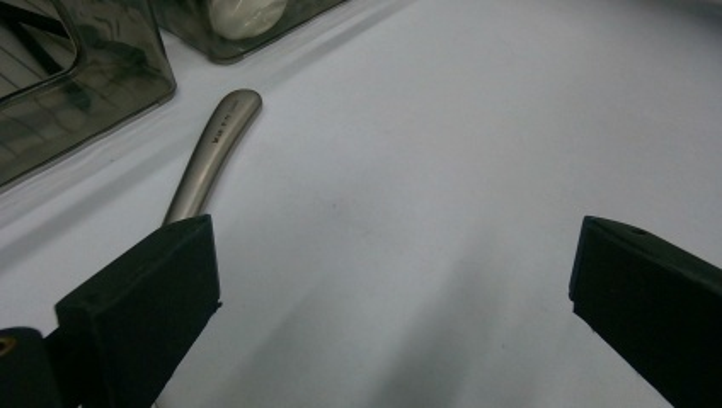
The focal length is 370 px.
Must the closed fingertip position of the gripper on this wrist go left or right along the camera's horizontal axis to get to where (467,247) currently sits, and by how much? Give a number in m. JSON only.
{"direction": "right", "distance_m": 0.033}

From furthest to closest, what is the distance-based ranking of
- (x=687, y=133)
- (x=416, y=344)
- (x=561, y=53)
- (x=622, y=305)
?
(x=561, y=53), (x=687, y=133), (x=416, y=344), (x=622, y=305)

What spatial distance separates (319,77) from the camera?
0.200 meters

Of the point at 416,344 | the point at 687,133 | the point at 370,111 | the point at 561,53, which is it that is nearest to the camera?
the point at 416,344

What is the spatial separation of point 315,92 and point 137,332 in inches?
6.12

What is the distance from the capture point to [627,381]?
0.125 meters

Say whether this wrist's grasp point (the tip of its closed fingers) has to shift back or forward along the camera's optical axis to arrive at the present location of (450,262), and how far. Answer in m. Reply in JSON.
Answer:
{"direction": "forward", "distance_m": 0.031}

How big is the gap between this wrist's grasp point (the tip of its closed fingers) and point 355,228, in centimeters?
3.7

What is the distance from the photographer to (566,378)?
0.123 m

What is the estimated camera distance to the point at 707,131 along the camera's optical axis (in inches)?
8.42

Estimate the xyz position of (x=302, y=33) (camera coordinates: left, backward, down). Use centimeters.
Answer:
(3.5, -22.2, -10.3)

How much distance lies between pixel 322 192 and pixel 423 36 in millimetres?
143

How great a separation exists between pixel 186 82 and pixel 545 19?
253mm

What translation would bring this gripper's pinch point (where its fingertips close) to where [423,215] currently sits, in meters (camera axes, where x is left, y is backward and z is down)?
(-0.017, -0.042, -0.003)

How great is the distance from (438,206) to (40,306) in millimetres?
146

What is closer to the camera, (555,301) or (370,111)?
(555,301)

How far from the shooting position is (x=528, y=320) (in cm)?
13.4

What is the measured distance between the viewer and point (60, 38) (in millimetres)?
189

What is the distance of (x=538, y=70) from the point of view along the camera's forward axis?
231 millimetres

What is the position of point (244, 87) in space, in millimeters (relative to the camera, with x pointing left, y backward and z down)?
(60, -189, -60)

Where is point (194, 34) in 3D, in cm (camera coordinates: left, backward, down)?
(8.6, -19.1, -8.8)

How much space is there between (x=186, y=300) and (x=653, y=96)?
281mm

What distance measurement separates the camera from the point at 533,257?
0.150 metres

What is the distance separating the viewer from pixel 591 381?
0.124m

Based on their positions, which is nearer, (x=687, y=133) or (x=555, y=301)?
(x=555, y=301)

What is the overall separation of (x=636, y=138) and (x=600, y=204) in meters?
0.063

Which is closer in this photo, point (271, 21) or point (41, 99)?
point (41, 99)
